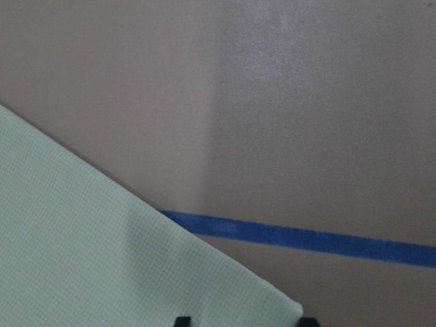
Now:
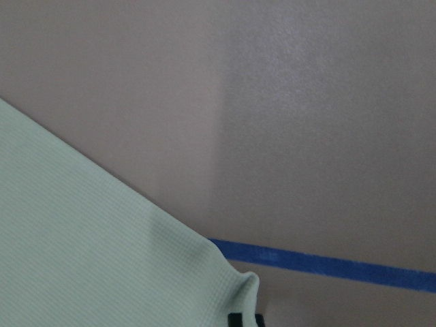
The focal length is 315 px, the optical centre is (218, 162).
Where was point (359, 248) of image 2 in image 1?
[322, 217]
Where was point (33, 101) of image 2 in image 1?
out of view
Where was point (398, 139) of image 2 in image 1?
[366, 101]
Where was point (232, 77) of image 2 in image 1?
[190, 37]
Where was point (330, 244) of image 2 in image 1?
[291, 214]
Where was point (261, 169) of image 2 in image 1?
[220, 135]
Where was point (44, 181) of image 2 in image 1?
out of view
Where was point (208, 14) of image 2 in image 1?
out of view
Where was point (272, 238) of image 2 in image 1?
[230, 208]
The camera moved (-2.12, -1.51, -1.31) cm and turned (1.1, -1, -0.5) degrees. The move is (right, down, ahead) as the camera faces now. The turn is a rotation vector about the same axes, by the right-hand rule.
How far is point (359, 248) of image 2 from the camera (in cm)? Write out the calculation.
Same point in image 1: (322, 217)
Lens distortion: small
Without the rotation = (322, 217) rotated by (-1.1, 1, 0.5) degrees = (328, 225)
Shift in x = 328 − 359 = -31 px
Pixels from centre = 328 − 218 = 110 px
Depth = (focal length × move right − pixels from centre × move ahead) ÷ shift = (315 × (-2.12) − 110 × (-1.31)) ÷ (-31) = (-667.8 − (-144.1)) ÷ (-31) = -523.7 ÷ (-31) = 16.9 cm
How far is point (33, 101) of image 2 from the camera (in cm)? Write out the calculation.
Same point in image 1: out of view, so can't triangulate
Depth ≈ 20.9 cm
